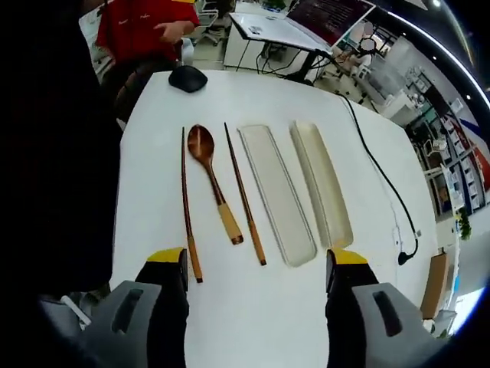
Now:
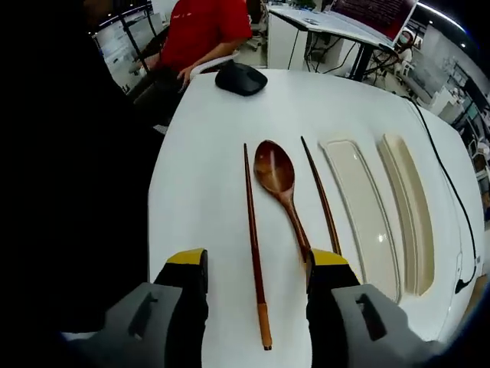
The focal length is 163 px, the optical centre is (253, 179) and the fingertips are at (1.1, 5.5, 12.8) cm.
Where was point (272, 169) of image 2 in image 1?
[198, 143]
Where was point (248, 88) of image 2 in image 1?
[192, 87]
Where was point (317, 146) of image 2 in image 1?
[236, 129]
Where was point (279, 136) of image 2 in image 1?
[210, 122]
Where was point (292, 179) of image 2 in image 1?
[212, 150]
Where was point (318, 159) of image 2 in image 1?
[234, 138]
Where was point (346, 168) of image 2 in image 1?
[256, 144]
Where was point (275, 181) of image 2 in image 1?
[199, 151]
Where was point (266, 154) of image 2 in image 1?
[195, 133]
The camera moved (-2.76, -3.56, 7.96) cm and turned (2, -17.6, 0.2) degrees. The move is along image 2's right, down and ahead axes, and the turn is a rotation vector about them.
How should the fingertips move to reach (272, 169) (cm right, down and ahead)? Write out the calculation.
Same point in image 1: (198, 143)
Lens distortion: too large to triangulate
Estimated depth ≈ 16.5 cm
Right of the camera = (x − centre x) × depth ÷ focal length = (272 − 253) × 16.5 ÷ 163 = 1.9 cm
Down from the camera = (y − centre y) × depth ÷ focal length = (169 − 179) × 16.5 ÷ 163 = -1.0 cm
Offset = (right, down, depth) − fingertips = (1.9, -1.0, 16.5) − (1.1, 5.5, 12.8) = (0.8, -6.5, 3.7) cm
Between the fingers? no
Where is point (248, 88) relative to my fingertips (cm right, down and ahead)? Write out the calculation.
Same point in image 1: (192, 87)
Lens distortion: too large to triangulate
Estimated depth ≈ 23.1 cm
Right of the camera ≈ -0.8 cm
Down from the camera ≈ -14.6 cm
Offset = (right, down, depth) − fingertips = (-0.8, -14.6, 23.1) − (1.1, 5.5, 12.8) = (-1.9, -20.1, 10.3) cm
Between the fingers? no
